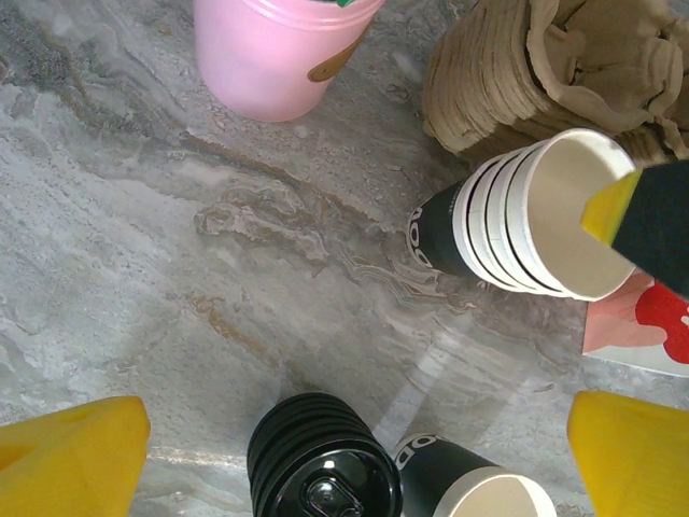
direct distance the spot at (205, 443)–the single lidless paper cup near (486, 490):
7.8 inches
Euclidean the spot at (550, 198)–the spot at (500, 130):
2.8 inches
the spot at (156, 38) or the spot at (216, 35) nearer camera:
the spot at (216, 35)
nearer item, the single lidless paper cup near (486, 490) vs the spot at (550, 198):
the spot at (550, 198)
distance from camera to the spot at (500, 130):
11.0 inches
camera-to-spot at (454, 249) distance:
10.5 inches
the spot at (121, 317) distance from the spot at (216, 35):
7.8 inches
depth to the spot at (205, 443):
12.2 inches
